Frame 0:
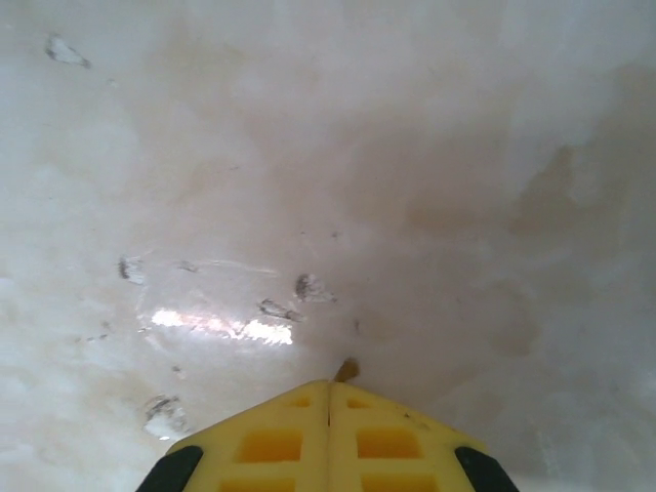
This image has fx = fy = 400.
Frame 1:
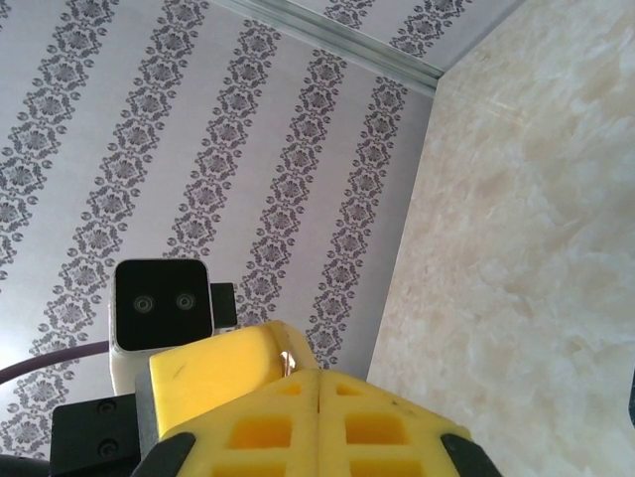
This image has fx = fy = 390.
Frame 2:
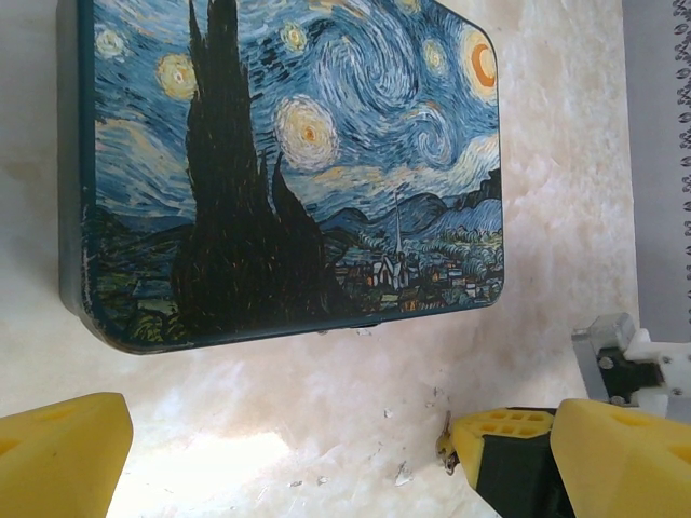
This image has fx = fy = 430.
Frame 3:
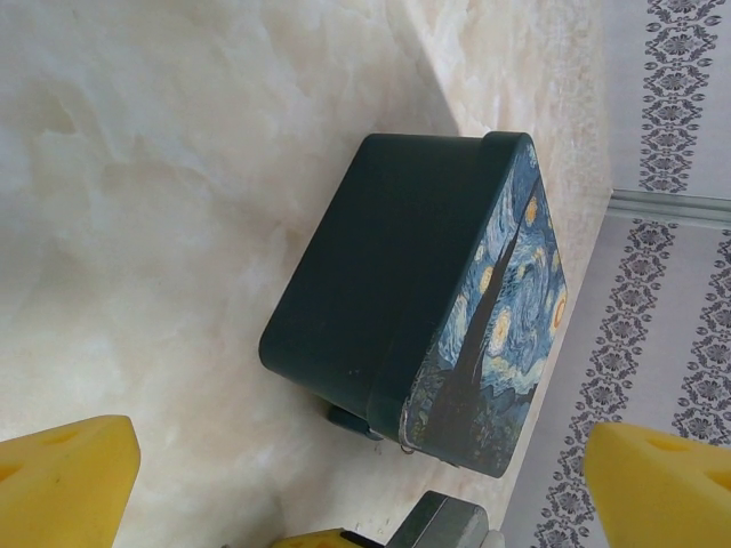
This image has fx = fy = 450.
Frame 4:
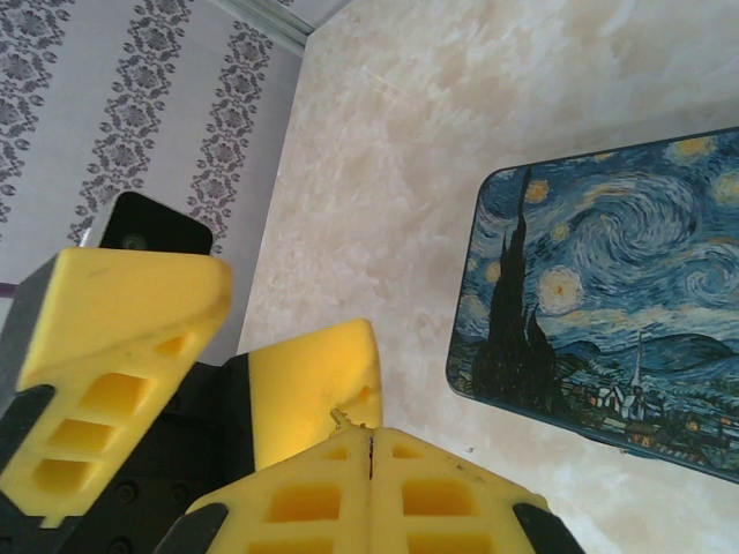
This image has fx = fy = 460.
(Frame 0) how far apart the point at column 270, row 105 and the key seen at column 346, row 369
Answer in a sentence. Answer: It's about 6.4 cm.
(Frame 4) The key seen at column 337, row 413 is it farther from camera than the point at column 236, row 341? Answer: no
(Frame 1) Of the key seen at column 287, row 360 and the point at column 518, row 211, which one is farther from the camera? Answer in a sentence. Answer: That's the point at column 518, row 211.
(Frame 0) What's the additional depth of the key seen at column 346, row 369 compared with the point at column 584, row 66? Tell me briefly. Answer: Roughly 2.0 cm.
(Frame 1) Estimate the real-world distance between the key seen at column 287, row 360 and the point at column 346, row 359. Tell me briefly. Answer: approx 62.7 cm
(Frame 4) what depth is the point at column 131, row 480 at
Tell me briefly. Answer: 13.2 cm.
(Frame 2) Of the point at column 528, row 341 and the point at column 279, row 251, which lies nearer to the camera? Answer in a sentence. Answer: The nearer one is the point at column 279, row 251.
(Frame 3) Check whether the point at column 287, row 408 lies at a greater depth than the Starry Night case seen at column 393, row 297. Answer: yes
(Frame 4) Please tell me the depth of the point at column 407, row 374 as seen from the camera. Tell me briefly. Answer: Depth: 38.4 cm.
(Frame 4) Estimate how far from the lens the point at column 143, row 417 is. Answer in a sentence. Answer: Its depth is about 9.4 cm.
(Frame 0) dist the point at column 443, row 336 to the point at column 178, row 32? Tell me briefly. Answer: Best guess: 9.0 cm.
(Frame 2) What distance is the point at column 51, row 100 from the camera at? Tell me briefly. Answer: 15.1 cm or so.
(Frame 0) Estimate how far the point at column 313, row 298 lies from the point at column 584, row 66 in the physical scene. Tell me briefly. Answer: 7.3 cm
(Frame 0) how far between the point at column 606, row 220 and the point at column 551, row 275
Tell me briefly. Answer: Somewhere around 1.5 cm.
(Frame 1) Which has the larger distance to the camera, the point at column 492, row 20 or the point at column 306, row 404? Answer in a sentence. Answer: I'd go with the point at column 492, row 20.
